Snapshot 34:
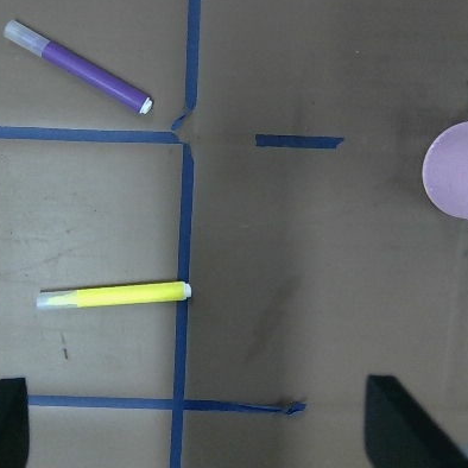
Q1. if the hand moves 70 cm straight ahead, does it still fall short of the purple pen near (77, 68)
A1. No

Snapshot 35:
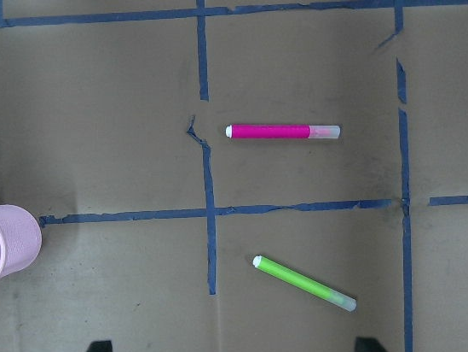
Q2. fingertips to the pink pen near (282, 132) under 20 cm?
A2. No

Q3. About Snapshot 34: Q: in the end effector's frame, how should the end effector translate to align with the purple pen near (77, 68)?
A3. 7.7 cm left and 12.2 cm up

